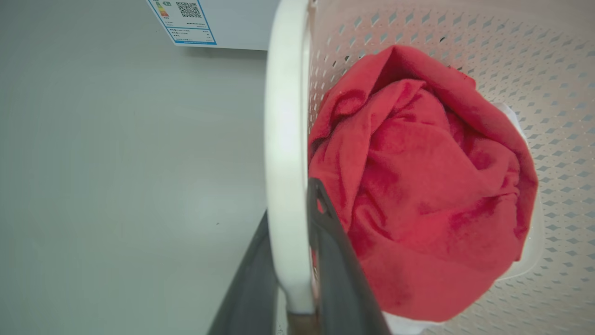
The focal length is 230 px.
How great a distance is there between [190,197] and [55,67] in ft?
0.734

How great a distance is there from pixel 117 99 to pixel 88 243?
157 mm

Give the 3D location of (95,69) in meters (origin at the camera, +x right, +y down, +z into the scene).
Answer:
(-0.235, -0.123, 0.246)

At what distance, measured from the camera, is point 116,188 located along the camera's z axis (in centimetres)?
22.6

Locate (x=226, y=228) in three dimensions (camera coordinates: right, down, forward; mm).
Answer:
(-74, 54, 230)

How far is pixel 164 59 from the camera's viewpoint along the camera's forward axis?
0.261 metres

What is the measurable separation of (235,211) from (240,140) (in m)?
0.076

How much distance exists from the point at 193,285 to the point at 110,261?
3.37 inches

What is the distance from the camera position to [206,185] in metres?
0.237

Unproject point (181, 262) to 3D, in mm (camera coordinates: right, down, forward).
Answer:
(-117, 87, 222)

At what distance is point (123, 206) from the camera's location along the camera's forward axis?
22.4 cm

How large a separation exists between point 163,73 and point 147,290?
0.778 ft

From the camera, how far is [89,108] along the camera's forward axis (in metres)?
0.236

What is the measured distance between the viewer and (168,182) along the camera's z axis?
0.235 m

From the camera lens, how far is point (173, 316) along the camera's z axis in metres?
0.209

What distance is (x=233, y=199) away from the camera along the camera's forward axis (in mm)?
234

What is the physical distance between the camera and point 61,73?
0.780 ft

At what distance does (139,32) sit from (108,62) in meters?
0.052
